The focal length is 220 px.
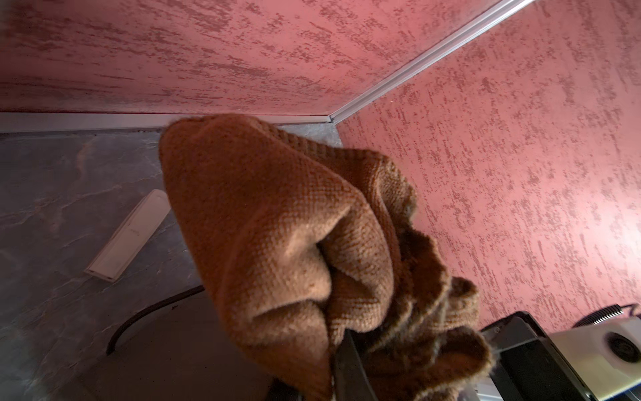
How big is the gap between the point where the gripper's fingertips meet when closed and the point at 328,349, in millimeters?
37

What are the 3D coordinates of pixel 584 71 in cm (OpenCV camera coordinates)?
(63.5, -28.5, 53.4)

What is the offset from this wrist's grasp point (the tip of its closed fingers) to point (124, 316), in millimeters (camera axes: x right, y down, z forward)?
(-221, 74, 160)

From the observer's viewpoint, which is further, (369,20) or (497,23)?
(497,23)

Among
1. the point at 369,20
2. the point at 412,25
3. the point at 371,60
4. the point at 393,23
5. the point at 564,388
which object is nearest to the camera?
the point at 564,388

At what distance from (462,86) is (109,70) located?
791mm

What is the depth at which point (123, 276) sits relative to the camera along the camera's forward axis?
0.265 m

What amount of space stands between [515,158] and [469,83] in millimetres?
239

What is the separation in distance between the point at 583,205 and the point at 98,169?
102.1cm

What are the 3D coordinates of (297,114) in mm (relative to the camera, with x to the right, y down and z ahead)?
(-61, -235, 668)

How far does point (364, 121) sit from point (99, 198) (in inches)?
29.69

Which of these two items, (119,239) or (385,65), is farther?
(385,65)

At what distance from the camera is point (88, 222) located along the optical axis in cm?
25.4

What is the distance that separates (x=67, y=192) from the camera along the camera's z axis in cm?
24.8

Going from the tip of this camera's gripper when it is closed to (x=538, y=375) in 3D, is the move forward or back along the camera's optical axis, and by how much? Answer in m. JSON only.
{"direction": "forward", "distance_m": 0.122}

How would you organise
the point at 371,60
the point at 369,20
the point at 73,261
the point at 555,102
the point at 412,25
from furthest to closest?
the point at 555,102 > the point at 371,60 > the point at 412,25 > the point at 369,20 > the point at 73,261

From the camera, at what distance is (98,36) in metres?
0.204

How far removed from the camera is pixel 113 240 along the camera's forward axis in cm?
23.9

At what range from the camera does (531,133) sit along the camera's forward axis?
607mm

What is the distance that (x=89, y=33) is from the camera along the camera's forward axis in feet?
0.651

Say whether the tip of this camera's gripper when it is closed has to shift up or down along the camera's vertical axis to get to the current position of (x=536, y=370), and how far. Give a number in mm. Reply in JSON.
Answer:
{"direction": "down", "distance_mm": 107}

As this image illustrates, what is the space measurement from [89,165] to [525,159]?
92.8cm

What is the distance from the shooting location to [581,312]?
2.139 feet

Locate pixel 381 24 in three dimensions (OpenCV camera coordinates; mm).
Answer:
(109, -281, 387)

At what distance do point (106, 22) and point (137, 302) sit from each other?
27.2 centimetres

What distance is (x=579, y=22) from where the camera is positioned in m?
0.520

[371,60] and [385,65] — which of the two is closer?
[371,60]
